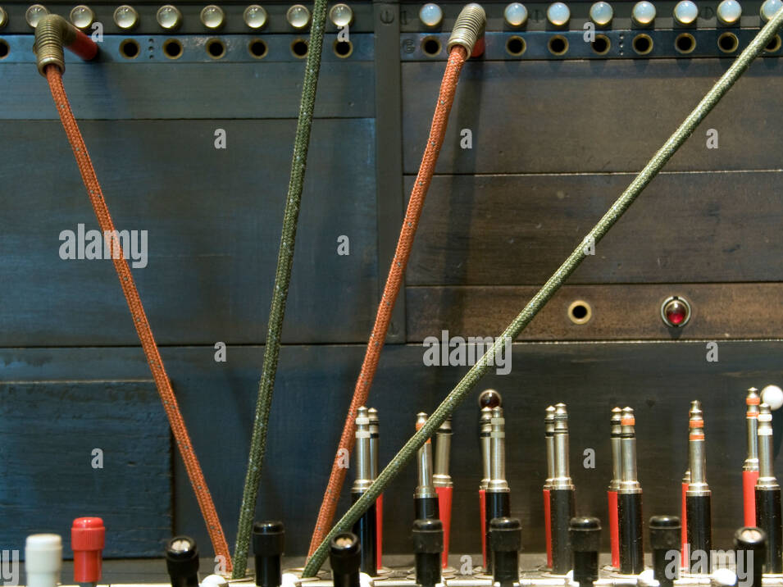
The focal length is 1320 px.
The wooden panel at (628, 114) is how far from the camera?
a. 61.8 centimeters b. 39.9 centimeters

a.

What depth does the camera see the orange braided cable at (389, 288) at?
a. 99.2 centimeters b. 57.1 centimeters

b.

Between the orange braided cable at (389, 288) and the blue painted wood panel at (71, 466), how far is it?
a. 3.7 centimeters b. 8.0 centimeters c. 1.7 centimeters d. 17.1 centimeters

d.

What's the z-distance of the blue painted wood panel at (71, 466) from the camera?
a. 60.4 centimeters b. 101.4 centimeters c. 36.0 centimeters

a.

